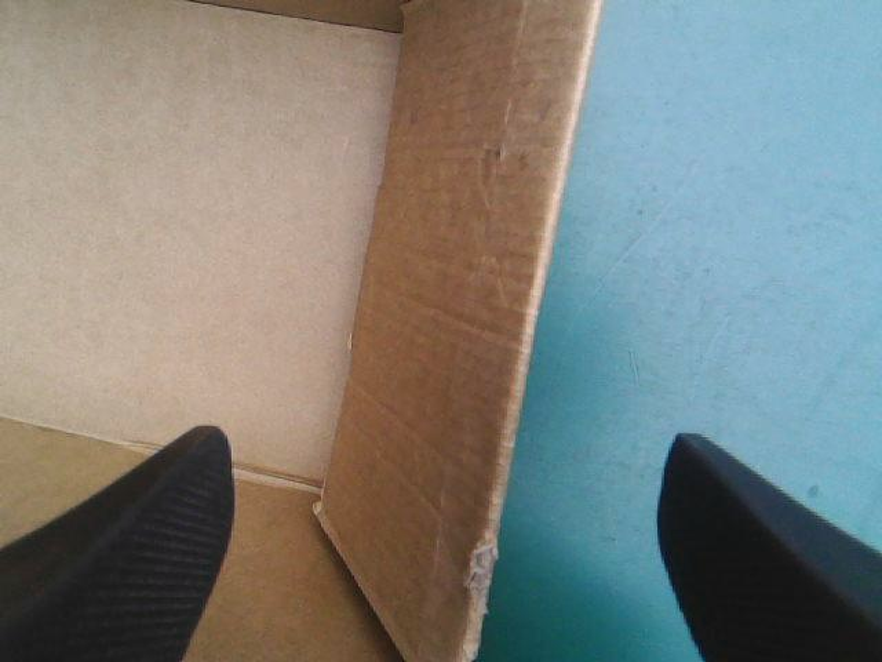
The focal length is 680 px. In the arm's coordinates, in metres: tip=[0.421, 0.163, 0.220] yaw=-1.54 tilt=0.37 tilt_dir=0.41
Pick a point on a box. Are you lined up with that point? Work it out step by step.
Box: at (448, 317)
Spot straight below the gripper: (463, 441)
Gap right in the image ≈ -0.007 m
Gap up in the image ≈ 0.026 m
Image right, in the arm's axes = (cos(yaw), sin(yaw)) = (cos(-1.54), sin(-1.54)) = (0.031, -1.000)
Image up, in the arm's axes = (-sin(yaw), cos(yaw)) = (1.000, 0.031)
Move = gap right × image right + gap up × image up = -0.007 × (0.031, -1.000) + 0.026 × (1.000, 0.031) = (0.026, 0.008) m
New position = tip + move = (0.421, 0.163) + (0.026, 0.008) = (0.447, 0.171) m
Distance to move = √(0.026² + 0.008²) = 0.027 m
Lined up (within 0.02 m)? 0.027 ≥ 0.02, so no
